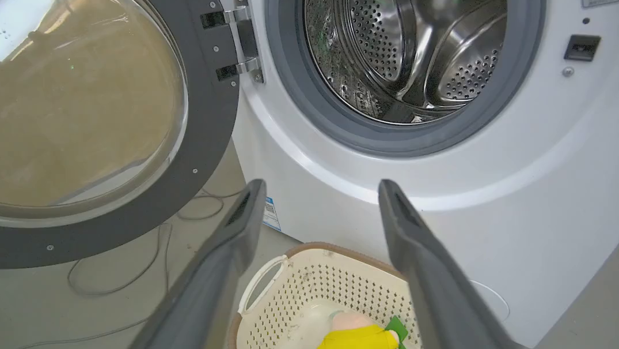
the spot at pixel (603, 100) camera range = 23.7 cm
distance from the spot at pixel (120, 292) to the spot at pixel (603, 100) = 90.1 cm
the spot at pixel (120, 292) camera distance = 66.8 cm
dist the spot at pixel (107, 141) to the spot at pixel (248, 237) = 36.2 cm
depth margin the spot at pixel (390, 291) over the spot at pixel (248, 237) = 38.1 cm
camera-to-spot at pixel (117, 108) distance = 35.2 cm
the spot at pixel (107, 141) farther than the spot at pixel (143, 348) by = 30.2 cm
